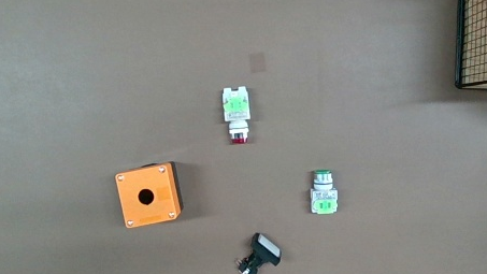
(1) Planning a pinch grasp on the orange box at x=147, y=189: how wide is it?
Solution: Best guess: 0.080 metres.
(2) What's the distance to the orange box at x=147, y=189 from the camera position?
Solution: That's 0.578 metres.
